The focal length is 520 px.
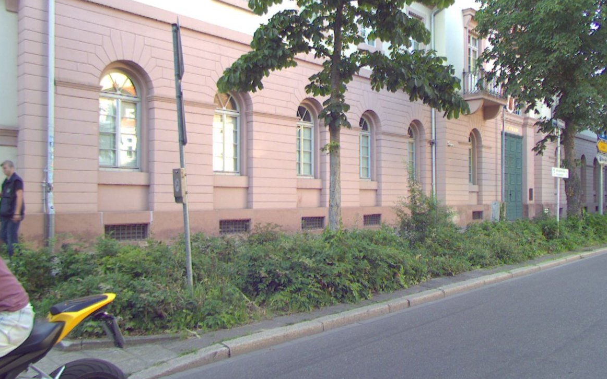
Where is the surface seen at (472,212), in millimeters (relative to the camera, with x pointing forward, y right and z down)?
(22390, 7301, 975)

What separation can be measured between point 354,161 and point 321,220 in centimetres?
250

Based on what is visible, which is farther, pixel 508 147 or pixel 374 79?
pixel 508 147

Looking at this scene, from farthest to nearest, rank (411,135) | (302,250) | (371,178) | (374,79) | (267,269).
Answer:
(411,135)
(371,178)
(374,79)
(302,250)
(267,269)

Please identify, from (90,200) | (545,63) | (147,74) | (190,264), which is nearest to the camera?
(190,264)

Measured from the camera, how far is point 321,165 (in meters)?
16.8

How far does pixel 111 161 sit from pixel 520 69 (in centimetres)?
1235

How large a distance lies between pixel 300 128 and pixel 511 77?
22.9 ft

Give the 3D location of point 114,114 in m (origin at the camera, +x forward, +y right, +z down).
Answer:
(12.05, -4.38, -1.68)

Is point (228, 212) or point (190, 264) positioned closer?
point (190, 264)

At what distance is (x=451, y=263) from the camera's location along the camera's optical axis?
9.83 metres

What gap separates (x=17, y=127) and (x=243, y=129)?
584 cm

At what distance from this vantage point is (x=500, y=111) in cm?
2337

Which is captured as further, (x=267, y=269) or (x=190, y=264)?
(x=267, y=269)

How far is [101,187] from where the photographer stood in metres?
11.6

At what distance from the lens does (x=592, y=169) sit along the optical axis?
122 feet

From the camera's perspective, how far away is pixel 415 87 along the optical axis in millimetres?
8476

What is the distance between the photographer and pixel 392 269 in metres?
8.45

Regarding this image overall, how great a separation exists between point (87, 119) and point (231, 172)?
4293 mm

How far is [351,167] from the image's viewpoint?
17556 mm

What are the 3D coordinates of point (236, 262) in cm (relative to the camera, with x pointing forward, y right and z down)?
(829, -107, 112)

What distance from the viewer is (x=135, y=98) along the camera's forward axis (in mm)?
12395

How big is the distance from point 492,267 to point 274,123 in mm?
7393
